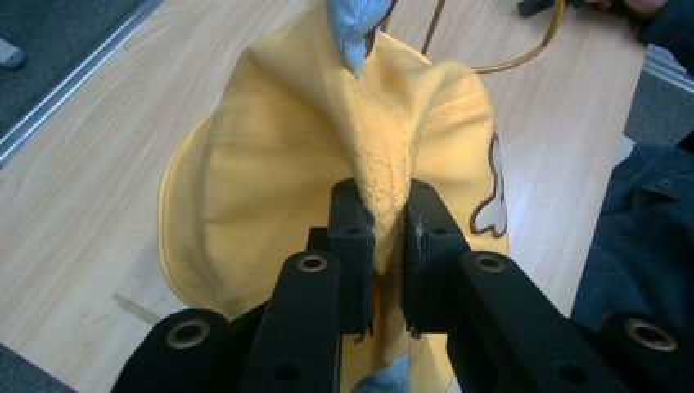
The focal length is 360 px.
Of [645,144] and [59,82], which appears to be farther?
[59,82]

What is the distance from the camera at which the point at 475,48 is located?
469 mm

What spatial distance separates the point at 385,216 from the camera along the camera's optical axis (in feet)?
0.308

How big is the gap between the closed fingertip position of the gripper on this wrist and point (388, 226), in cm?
1.8

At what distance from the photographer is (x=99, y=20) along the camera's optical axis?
3.961 ft

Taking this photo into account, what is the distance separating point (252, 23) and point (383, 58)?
407 millimetres

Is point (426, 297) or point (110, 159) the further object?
point (110, 159)

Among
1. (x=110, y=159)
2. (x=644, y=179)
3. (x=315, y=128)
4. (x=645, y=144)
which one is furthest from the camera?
(x=645, y=144)

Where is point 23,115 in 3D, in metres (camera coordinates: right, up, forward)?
(-0.983, 0.246, 1.075)

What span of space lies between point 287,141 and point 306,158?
0.034 ft

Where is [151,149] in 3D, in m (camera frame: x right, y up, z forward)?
(-0.218, 0.052, 0.397)

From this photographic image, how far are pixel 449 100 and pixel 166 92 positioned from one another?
1.298 ft

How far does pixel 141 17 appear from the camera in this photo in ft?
4.013

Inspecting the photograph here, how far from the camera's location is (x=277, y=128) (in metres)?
0.138

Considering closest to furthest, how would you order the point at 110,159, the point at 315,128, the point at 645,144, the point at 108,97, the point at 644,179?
the point at 315,128
the point at 110,159
the point at 108,97
the point at 644,179
the point at 645,144

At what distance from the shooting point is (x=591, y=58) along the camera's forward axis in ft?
1.554

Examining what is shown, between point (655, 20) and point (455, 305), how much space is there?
0.587 meters

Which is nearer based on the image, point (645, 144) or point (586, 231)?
point (586, 231)

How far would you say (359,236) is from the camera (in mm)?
80

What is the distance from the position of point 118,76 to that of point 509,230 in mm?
493

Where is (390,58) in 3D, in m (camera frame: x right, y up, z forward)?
(0.016, 0.048, 0.124)

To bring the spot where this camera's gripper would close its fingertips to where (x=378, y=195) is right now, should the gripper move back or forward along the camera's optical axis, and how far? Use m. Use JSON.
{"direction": "back", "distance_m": 0.019}

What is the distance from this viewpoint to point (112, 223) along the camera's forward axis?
36.8 centimetres

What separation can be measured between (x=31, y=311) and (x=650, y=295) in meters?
0.646

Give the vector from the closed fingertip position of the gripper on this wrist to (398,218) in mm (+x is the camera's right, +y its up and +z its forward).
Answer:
(4, 1, -17)

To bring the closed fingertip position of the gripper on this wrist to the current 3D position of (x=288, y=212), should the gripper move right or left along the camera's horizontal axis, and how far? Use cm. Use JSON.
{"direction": "left", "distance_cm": 3.3}

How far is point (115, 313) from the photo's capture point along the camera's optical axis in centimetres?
34.0
